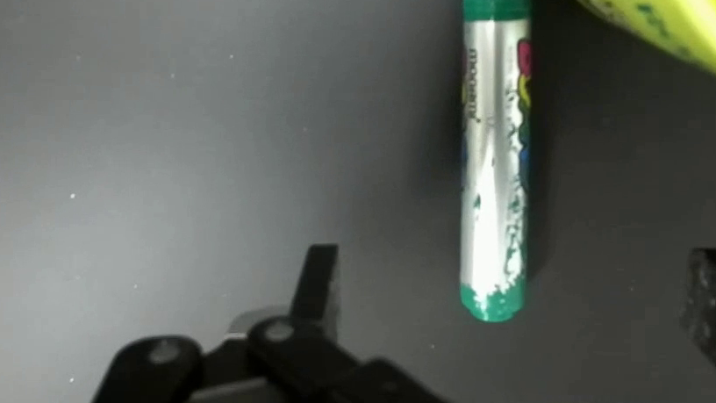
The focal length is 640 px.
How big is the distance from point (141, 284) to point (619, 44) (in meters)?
0.165

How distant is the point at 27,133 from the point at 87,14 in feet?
0.139

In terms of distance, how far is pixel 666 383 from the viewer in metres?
0.214

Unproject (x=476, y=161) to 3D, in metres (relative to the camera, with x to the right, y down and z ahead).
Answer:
(0.032, -0.011, 0.170)

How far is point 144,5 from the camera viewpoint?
182mm

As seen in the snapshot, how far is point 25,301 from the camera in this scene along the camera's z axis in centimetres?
22.4

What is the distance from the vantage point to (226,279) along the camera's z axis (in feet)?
0.699

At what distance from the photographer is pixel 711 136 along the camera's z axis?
0.589 ft

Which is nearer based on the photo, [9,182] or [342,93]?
[342,93]

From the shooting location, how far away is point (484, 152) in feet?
0.551

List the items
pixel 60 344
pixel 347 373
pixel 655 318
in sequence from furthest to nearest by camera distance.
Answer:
1. pixel 60 344
2. pixel 655 318
3. pixel 347 373

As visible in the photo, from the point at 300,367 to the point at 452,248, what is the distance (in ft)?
0.338

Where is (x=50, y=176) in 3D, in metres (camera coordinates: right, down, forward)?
(-0.094, -0.008, 0.204)

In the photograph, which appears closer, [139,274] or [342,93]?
[342,93]

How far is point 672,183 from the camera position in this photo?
7.32 inches

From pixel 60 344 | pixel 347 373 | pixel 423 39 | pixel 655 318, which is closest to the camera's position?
pixel 347 373

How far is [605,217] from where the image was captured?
192 millimetres

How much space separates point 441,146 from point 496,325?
6.5cm

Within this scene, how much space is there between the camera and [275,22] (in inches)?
7.07

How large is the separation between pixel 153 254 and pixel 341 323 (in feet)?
0.213

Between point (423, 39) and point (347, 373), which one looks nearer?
point (347, 373)

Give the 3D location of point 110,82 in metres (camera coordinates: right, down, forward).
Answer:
(-0.071, -0.034, 0.191)

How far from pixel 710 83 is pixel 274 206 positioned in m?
0.132
